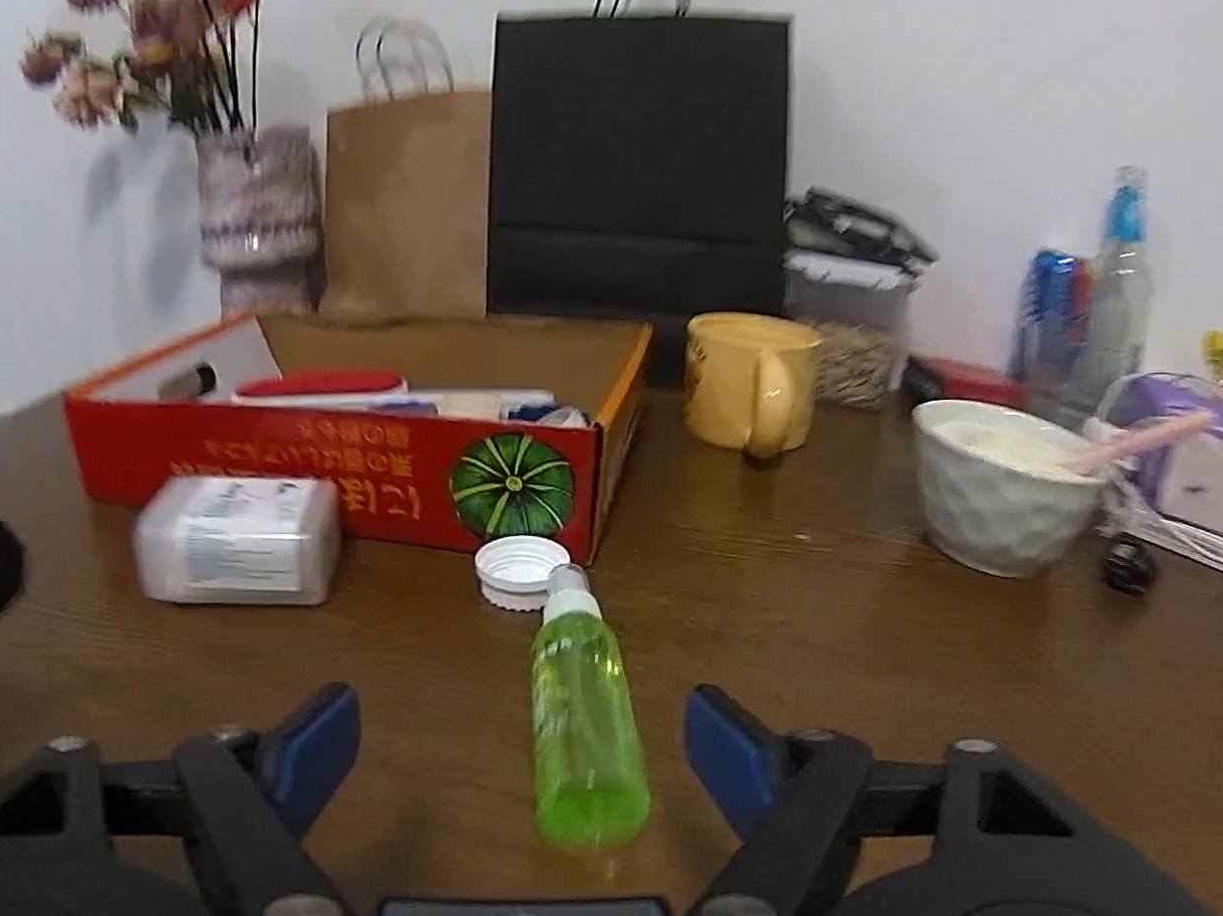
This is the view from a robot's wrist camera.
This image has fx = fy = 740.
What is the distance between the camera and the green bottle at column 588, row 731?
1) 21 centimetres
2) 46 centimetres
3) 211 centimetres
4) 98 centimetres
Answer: 1
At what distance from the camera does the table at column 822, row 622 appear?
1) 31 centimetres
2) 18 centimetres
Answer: 1
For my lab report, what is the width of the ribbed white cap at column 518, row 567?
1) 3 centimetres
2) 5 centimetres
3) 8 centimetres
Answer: 1
